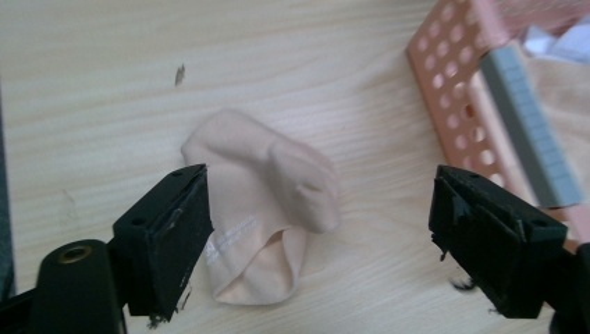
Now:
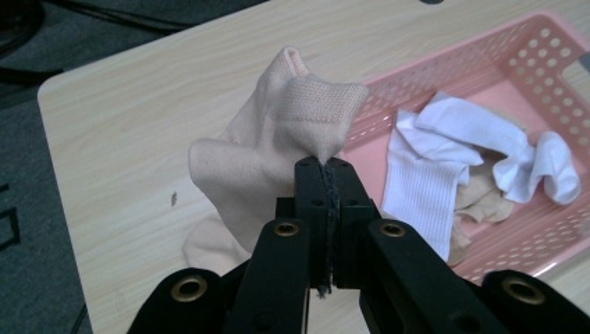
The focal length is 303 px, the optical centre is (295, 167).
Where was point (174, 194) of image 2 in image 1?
[182, 68]
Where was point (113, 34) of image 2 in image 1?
out of view
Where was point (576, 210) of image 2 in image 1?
out of view
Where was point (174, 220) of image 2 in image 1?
[175, 106]
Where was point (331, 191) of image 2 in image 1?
on the gripper
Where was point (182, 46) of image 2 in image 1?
out of view
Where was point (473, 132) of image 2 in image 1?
out of view
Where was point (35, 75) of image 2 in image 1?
out of view
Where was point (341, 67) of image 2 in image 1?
out of view
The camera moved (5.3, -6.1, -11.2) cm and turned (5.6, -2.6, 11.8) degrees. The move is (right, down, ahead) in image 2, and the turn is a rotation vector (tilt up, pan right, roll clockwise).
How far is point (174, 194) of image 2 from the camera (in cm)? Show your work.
In image 1: (182, 68)
Lens distortion: small
Corrected for the turn = (182, 68) rotated by (-5.6, 2.6, -11.8) degrees = (186, 124)
Disparity in y = 124 − 194 = -70 px
Pixels from centre = 124 − 167 = -43 px
Depth = (focal length × move down − pixels from centre × move ahead) / disparity = (303 × (-6.1) − (-43) × (-11.2)) / (-70) = (-1848.3 − 481.6) / (-70) = -2329.9 / (-70) = 33.3 cm
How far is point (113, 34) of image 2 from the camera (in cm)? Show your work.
In image 1: out of view, so can't triangulate
Depth by eye ≈ 120.8 cm
